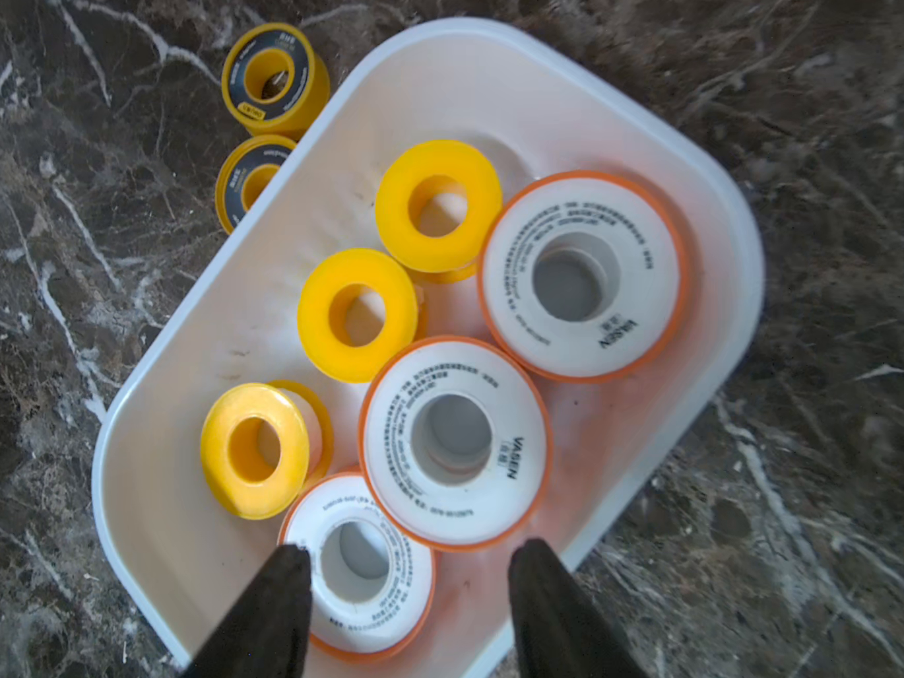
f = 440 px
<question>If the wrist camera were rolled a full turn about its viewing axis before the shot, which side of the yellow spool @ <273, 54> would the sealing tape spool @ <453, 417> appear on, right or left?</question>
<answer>right</answer>
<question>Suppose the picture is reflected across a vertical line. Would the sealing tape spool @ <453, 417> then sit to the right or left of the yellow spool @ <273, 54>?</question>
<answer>left</answer>
